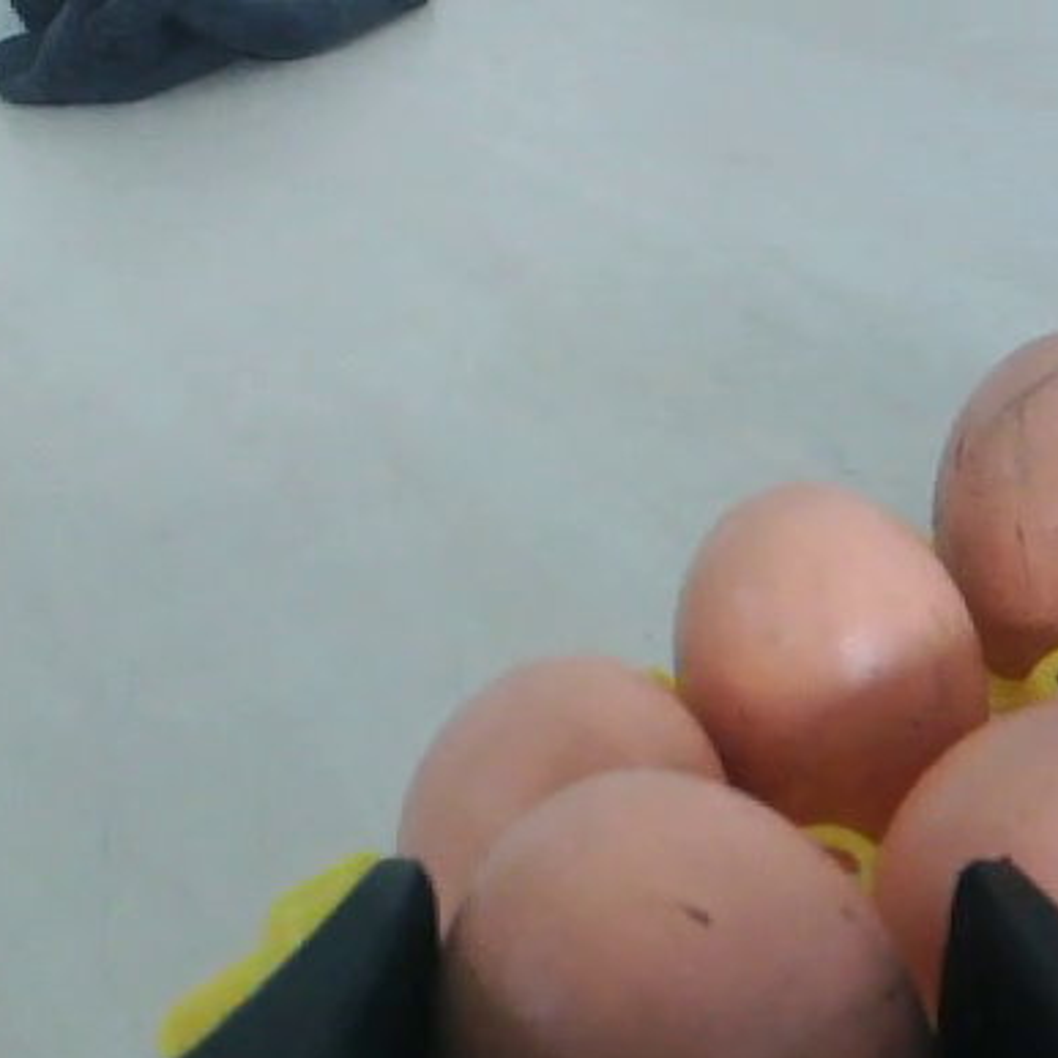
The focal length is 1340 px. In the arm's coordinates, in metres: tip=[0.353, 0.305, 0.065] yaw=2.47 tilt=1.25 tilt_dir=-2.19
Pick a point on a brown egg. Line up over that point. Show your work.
Brown egg: at (684, 1051)
Going straight down, the gripper lands at: (698, 955)
Error right in the picture ≈ 0.002 m
Error up in the picture ≈ -0.020 m
Picture right, in the arm's axes = (cos(yaw), sin(yaw)) = (cos(2.47), sin(2.47)) = (-0.783, 0.622)
Picture up, in the arm's axes = (-sin(yaw), cos(yaw)) = (-0.622, -0.783)
Move = error right × picture right + error up × picture up = 0.002 × (-0.783, 0.622) + (-0.020) × (-0.622, -0.783) = (0.011, 0.017) m
Target = tip + move = (0.353, 0.305) + (0.011, 0.017) = (0.364, 0.322) m
Distance to move = √(0.011² + 0.017²) = 0.02025 m
Lined up to begin with (within 0.02 m)? 0.02025 ≥ 0.02, so no
